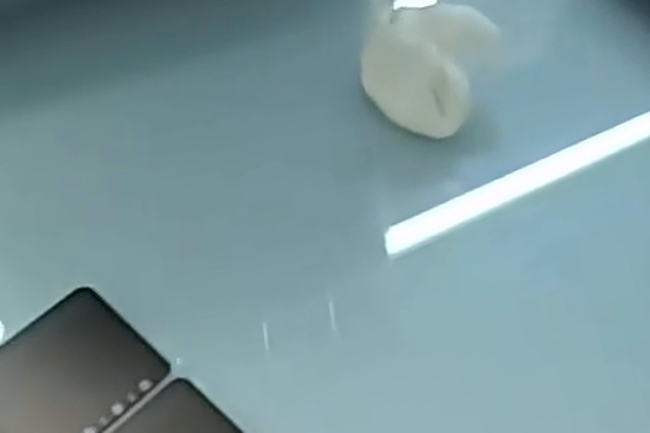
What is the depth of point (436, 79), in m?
0.36
